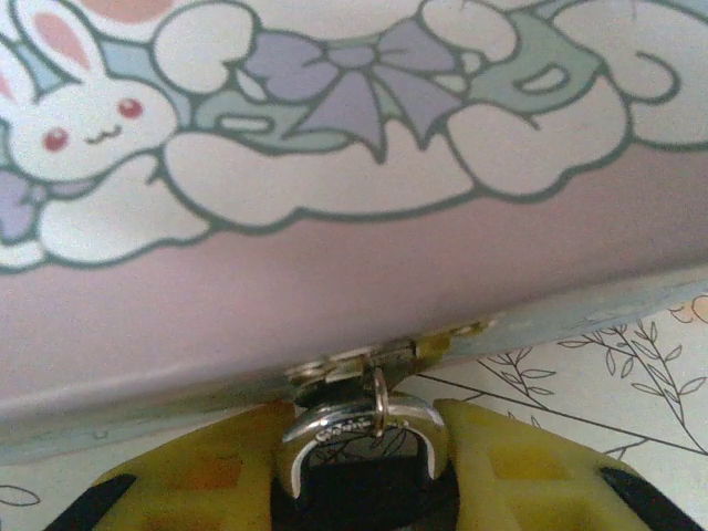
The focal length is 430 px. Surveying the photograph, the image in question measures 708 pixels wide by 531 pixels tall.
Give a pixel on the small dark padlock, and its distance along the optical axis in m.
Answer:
(365, 492), 0.075 m

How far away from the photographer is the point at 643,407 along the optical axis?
104 millimetres

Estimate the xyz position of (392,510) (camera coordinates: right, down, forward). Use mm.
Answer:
(6, 41, 72)

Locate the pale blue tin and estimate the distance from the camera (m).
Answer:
(332,277), 0.043 m

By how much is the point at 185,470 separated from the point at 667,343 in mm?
116

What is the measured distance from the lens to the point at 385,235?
0.145 feet

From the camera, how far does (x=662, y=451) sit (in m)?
0.100

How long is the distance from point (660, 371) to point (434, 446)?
0.073m

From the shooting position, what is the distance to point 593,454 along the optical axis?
2.63 inches

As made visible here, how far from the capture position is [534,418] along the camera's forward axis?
0.333 ft

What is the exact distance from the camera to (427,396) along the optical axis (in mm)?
102

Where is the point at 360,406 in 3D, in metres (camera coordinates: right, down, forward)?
(0.000, 0.021, 0.063)

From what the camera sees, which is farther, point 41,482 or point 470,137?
point 41,482

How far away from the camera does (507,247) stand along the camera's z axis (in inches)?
1.81

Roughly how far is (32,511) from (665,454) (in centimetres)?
14.1

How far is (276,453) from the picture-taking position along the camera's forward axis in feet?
0.228

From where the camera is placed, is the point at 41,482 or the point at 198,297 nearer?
the point at 198,297

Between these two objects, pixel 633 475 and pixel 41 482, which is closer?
pixel 633 475
